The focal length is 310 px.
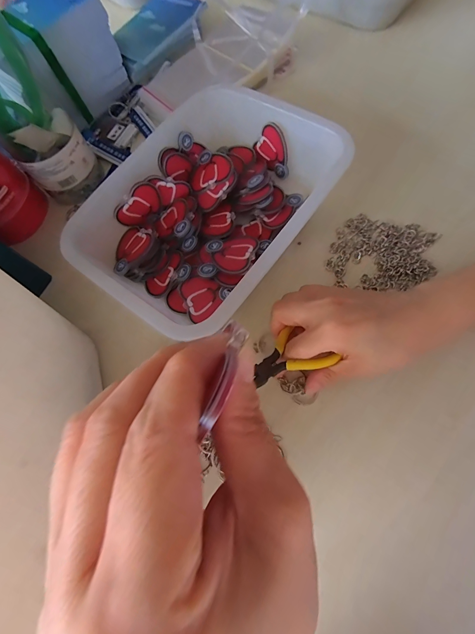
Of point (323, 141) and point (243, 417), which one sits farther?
point (323, 141)

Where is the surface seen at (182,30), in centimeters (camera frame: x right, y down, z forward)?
(-7.5, -38.9, 41.6)

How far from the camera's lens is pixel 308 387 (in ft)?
0.853

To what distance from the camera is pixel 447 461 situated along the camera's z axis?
0.825 ft

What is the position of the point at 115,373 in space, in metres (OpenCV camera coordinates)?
(-0.123, 0.057, 0.310)

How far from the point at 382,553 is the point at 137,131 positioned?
1.681 ft

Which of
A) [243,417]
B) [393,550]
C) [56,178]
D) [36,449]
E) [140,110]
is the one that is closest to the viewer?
[243,417]

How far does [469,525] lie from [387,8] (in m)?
0.557

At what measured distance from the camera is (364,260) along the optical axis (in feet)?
1.002

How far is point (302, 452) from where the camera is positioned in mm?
256

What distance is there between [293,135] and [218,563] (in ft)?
1.144

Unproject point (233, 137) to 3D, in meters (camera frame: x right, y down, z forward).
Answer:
(-0.005, -0.204, 0.347)

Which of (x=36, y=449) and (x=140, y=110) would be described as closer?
(x=36, y=449)

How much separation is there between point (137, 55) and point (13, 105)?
0.223 meters

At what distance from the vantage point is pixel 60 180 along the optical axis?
13.42 inches

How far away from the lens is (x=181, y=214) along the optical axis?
1.043 feet

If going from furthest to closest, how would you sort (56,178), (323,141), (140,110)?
(140,110) → (56,178) → (323,141)

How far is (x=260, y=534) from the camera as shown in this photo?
83 millimetres

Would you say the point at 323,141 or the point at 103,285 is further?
the point at 323,141

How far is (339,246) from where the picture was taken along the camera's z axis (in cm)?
31.1

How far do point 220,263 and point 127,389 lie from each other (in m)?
0.217

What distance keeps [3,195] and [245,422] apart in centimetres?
37.3

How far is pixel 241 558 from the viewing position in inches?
3.05
